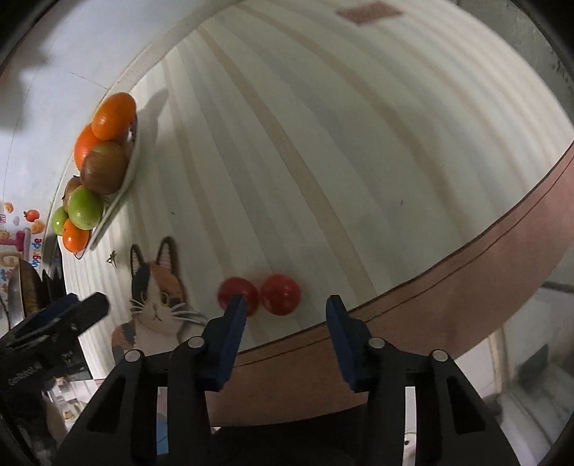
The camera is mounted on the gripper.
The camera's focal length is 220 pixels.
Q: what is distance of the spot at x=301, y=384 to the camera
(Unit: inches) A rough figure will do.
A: 6 in.
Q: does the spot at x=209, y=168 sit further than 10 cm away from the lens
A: Yes.
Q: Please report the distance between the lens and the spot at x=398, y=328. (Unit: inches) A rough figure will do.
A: 5 in.
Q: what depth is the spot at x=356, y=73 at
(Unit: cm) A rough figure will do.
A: 14 cm.
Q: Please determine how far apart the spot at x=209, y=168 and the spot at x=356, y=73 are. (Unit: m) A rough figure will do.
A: 0.16 m.
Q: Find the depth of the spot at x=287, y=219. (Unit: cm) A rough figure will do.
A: 16 cm.
